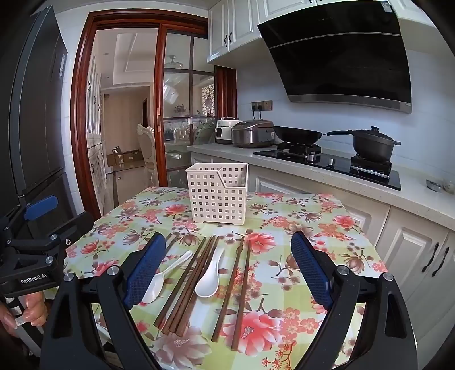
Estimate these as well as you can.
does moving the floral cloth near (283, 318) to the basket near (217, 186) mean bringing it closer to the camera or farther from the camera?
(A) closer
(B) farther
B
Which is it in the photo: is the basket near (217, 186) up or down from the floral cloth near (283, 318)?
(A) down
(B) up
B
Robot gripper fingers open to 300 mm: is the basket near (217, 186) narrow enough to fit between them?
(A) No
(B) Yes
B
